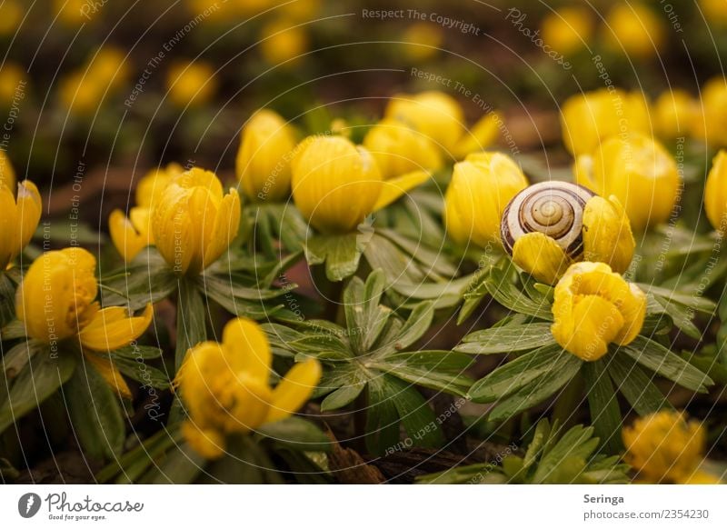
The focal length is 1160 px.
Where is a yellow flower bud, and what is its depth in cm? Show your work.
Location: (237, 387)
Edge pixels: (183, 431), (315, 360)
Size in pixels = sqrt((315 - 183)^2 + (431 - 360)^2) = 150 px
Real size ≈ 3.0 cm
Depth = focal length * real size / size in pixels = 1160 * 3.0 / 150 = 23.2 cm
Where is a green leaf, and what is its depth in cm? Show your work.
Location: (94, 414)
Edge pixels: (79, 365), (109, 458)
Size in pixels = sqrt((109 - 79)^2 + (458 - 365)^2) = 98 px
Real size ≈ 2.1 cm
Depth = focal length * real size / size in pixels = 1160 * 2.1 / 98 = 24.9 cm
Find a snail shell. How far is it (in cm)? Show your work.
Location: (548, 215)
Edge pixels: (502, 220), (582, 212)
Size in pixels = sqrt((582 - 502)^2 + (220 - 212)^2) = 80 px
Real size ≈ 1.7 cm
Depth = focal length * real size / size in pixels = 1160 * 1.7 / 80 = 24.6 cm
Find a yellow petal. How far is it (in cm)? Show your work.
Location: (607, 234)
Edge pixels: (597, 196), (619, 272)
Size in pixels = sqrt((619 - 597)^2 + (272 - 196)^2) = 79 px
Real size ≈ 1.7 cm
Depth = focal length * real size / size in pixels = 1160 * 1.7 / 79 = 25.0 cm
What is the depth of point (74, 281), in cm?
24.0
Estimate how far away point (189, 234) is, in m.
0.256
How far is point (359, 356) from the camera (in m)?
0.258
